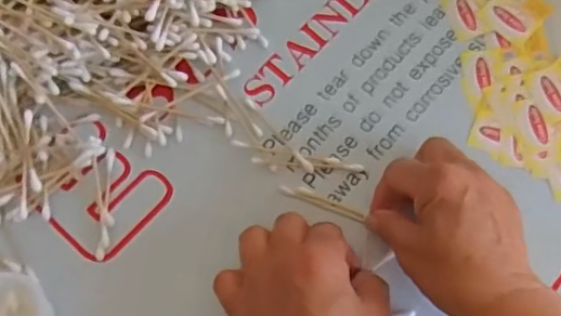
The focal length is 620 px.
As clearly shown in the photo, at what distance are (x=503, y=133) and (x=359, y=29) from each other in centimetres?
12.8

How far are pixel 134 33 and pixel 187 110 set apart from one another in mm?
61

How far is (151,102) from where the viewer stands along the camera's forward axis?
44.5 cm

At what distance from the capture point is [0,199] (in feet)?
1.42

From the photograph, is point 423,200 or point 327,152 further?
point 327,152

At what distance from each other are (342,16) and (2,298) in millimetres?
282

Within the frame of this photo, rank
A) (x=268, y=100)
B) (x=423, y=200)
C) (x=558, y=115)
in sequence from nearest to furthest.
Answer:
(x=423, y=200) < (x=558, y=115) < (x=268, y=100)

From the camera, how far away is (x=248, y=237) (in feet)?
1.21

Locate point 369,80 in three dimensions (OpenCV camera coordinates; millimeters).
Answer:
(63, -54, 430)

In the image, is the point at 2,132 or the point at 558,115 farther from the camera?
the point at 2,132

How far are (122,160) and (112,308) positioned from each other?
100mm

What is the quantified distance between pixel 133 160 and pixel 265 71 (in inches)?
4.22

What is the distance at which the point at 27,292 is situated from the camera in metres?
0.40

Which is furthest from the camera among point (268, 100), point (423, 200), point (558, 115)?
point (268, 100)

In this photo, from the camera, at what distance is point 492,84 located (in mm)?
411

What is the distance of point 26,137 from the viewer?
438 mm

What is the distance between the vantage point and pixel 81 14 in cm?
42.3

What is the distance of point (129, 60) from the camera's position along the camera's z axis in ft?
1.49

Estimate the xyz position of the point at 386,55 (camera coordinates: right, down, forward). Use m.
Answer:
(0.076, -0.072, 0.434)

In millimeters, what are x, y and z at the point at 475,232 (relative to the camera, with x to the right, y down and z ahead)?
(102, 39, 308)

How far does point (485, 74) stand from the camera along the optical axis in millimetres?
415

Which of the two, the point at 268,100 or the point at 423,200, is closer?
the point at 423,200

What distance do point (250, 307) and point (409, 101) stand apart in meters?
0.18
